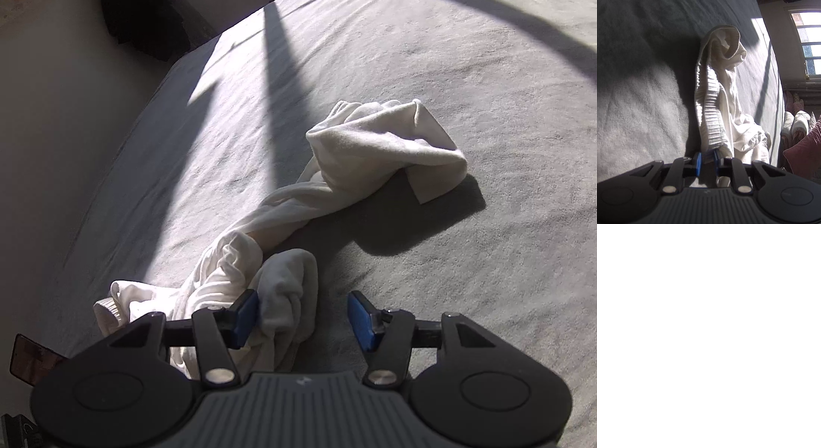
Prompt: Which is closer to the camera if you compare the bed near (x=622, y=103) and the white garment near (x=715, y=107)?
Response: the bed

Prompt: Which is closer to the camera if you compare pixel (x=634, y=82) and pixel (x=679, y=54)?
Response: pixel (x=634, y=82)

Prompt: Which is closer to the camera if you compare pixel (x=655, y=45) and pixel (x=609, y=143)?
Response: pixel (x=609, y=143)

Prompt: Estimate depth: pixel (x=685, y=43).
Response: about 14.4 cm

